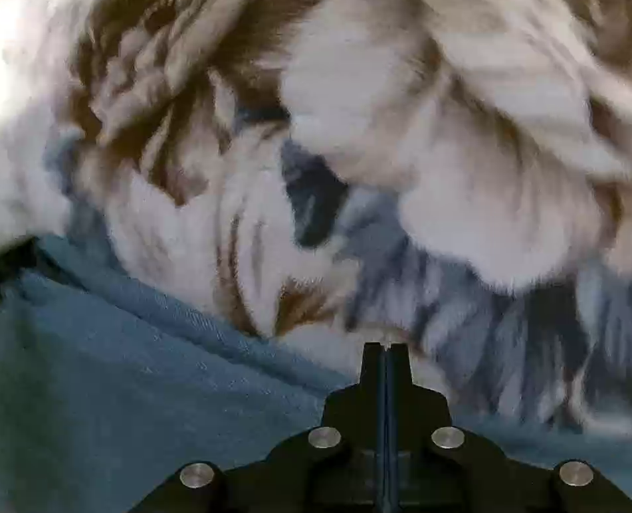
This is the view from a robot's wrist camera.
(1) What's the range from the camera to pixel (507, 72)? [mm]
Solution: 102 millimetres.
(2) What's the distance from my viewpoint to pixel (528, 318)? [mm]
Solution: 106 millimetres.
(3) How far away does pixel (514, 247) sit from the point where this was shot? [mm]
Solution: 105 millimetres.
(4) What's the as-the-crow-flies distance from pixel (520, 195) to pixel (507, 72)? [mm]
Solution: 38 millimetres.
